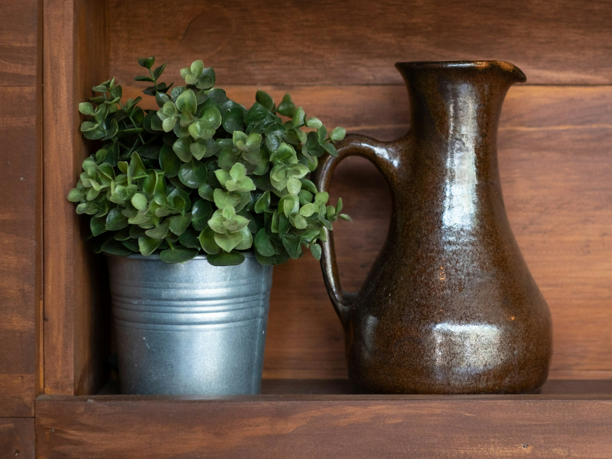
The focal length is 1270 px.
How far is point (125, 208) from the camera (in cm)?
89.5
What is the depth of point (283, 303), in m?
1.06
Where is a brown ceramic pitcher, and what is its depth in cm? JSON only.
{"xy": [444, 250], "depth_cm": 94.5}
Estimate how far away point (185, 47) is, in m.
1.06
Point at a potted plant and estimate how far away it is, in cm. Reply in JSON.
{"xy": [199, 224], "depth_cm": 90.3}
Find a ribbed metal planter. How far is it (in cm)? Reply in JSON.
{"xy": [190, 325], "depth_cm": 91.7}
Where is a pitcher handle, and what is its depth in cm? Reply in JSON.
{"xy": [324, 179], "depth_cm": 96.9}
